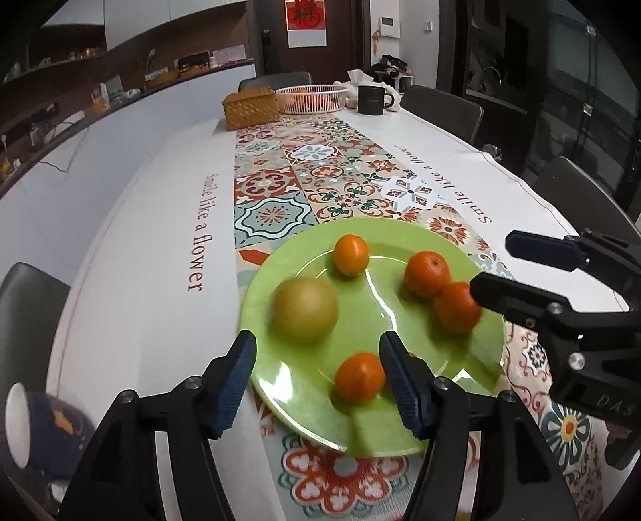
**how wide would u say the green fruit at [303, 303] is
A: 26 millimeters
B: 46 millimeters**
B

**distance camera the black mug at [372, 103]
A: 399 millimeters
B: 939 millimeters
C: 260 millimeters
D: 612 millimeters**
D

